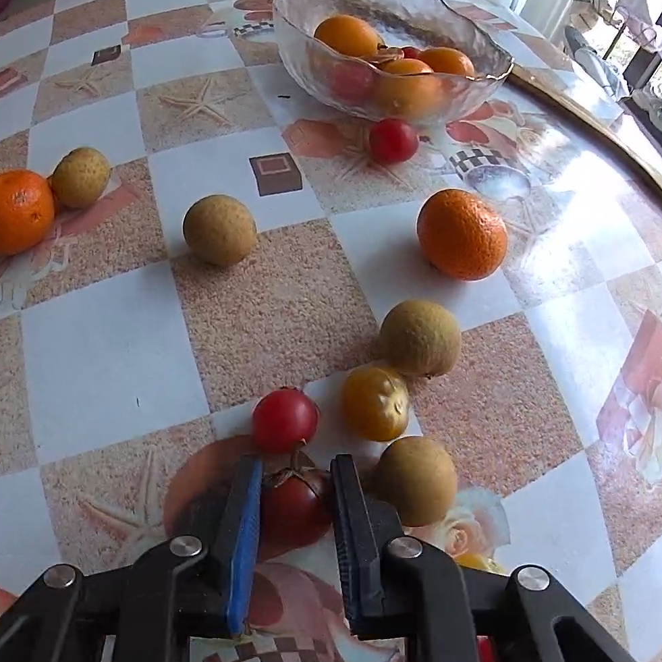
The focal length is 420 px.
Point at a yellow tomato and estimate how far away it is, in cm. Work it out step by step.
Pixel: (373, 403)
Opposite edges: (375, 364), (375, 442)
Span in the image = 442 - 364 = 78 px
True span ≈ 2.4 cm
Distance from the camera = focal length * true span / span in the image = 420 * 2.4 / 78 = 12.9 cm
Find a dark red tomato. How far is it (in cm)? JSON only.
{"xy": [294, 507], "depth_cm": 11.6}
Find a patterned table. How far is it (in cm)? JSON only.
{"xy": [105, 372], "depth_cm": 13.6}
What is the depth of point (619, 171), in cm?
20.7
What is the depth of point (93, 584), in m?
0.07
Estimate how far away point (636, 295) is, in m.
0.17
